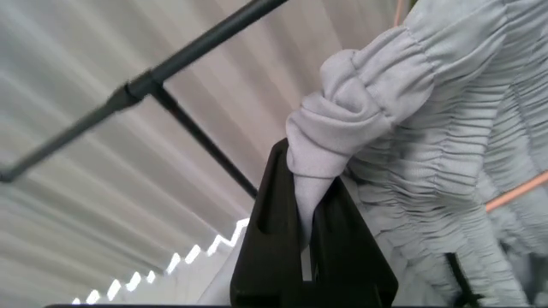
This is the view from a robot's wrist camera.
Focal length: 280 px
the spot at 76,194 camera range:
52.0 inches
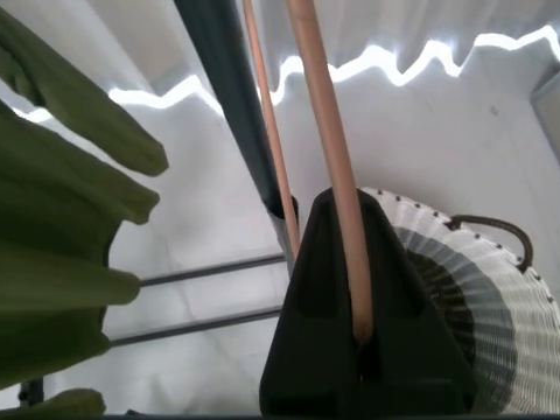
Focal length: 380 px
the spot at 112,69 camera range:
42.0 inches
